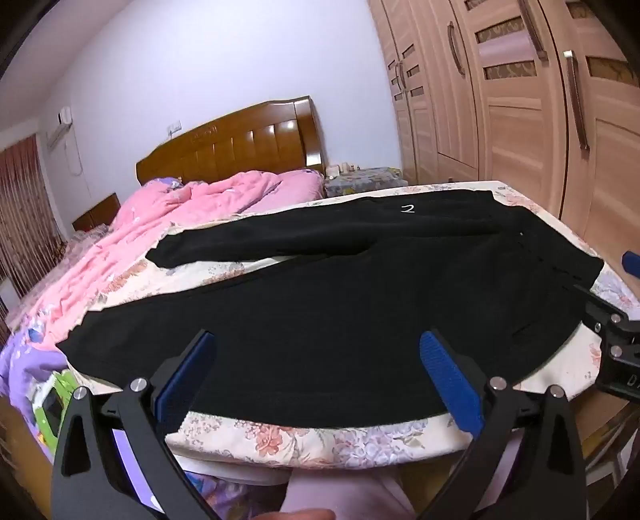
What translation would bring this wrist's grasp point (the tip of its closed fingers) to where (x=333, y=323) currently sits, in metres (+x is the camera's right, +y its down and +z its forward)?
(0.016, 0.033, 0.148)

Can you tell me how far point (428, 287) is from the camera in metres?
0.277

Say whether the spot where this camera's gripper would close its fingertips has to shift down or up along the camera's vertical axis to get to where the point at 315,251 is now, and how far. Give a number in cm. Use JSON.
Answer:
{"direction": "up", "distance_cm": 5.6}

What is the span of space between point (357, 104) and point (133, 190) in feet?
8.066

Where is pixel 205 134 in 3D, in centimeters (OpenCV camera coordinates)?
(-98.0, -111.7, 174.9)

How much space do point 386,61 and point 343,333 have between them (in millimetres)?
1825

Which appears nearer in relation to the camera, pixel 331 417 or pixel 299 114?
pixel 331 417

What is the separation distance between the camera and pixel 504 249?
283 millimetres

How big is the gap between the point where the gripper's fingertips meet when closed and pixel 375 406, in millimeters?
113

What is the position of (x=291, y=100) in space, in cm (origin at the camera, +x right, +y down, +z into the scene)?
(-21.4, -126.0, 159.2)

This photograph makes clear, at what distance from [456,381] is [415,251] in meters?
0.276

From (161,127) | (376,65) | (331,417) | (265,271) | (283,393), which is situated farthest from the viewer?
(161,127)

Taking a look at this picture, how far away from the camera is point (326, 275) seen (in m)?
0.359

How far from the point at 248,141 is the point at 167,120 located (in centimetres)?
96.6

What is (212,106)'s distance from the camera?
5.469 ft

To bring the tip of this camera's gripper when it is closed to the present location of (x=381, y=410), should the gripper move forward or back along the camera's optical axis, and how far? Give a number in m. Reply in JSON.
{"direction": "forward", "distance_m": 0.049}

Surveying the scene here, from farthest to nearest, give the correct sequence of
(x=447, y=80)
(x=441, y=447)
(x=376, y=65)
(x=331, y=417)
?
(x=376, y=65) > (x=447, y=80) > (x=331, y=417) > (x=441, y=447)

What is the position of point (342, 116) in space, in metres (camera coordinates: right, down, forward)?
(0.177, -1.138, 1.660)

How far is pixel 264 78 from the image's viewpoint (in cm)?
153.2

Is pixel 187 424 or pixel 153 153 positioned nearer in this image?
pixel 187 424

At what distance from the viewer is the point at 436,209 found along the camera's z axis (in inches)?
17.51

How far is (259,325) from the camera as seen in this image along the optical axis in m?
0.304

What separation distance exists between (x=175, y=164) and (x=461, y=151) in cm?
223.8

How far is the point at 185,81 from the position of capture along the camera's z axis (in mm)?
1533

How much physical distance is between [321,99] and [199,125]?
1.091 metres

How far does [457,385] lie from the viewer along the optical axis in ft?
0.242

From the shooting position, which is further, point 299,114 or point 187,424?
point 299,114
